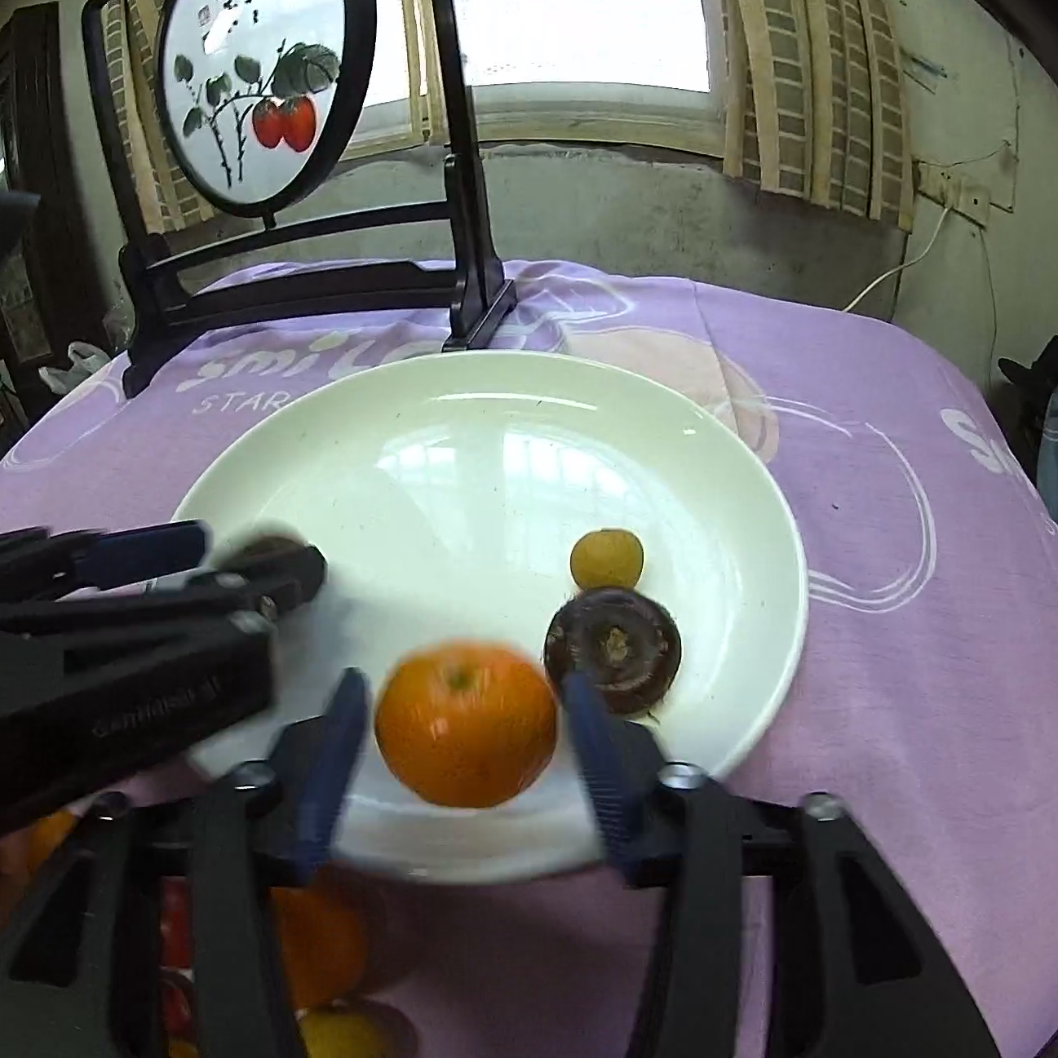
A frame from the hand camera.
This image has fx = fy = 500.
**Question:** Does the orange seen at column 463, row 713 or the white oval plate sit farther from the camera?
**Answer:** white oval plate

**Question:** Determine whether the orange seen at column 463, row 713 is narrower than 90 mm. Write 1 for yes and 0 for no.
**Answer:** 1

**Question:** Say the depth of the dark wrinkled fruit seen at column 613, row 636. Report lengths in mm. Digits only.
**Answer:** 147

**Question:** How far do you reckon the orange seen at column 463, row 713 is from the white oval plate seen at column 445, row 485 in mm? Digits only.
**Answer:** 154

